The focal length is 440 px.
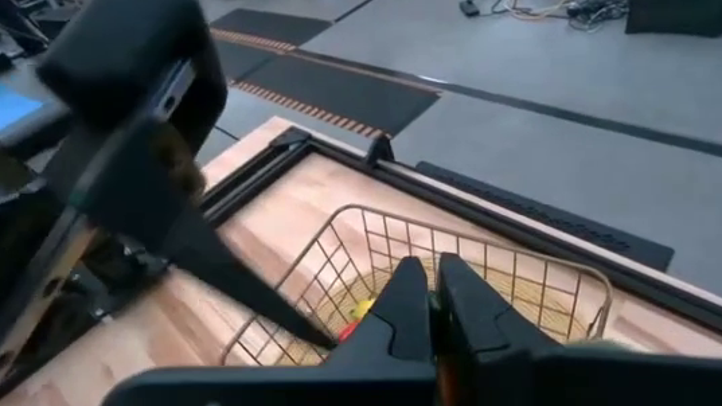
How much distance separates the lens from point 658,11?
92.78 inches

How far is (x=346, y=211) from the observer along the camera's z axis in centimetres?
68.3

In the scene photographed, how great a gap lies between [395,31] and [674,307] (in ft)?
10.671

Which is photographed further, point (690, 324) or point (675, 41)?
point (675, 41)

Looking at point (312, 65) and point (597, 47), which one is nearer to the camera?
point (597, 47)

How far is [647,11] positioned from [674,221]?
1534mm

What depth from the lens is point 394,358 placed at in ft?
0.197

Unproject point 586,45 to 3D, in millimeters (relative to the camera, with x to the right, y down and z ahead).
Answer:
(1351, -945, 2534)

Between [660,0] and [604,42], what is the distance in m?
0.331

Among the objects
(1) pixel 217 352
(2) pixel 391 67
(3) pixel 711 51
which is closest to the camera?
(1) pixel 217 352

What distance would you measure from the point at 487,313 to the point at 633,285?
49.0 cm

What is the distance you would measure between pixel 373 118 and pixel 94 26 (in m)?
2.469

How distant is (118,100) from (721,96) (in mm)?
2540

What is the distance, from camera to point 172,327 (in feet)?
1.997

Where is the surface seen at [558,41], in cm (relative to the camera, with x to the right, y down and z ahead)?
(122.8, -100.7, 264.3)

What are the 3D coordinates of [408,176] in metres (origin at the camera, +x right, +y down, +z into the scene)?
(0.076, -0.042, 0.694)

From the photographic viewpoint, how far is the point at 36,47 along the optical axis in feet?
4.131

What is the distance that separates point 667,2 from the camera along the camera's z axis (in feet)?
7.536

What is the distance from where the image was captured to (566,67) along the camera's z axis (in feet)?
7.941

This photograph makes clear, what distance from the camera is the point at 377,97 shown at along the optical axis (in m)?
2.711

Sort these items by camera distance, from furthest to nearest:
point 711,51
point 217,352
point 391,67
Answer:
point 391,67 → point 711,51 → point 217,352

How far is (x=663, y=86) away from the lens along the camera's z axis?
2077 millimetres

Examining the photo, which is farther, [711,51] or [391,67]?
[391,67]
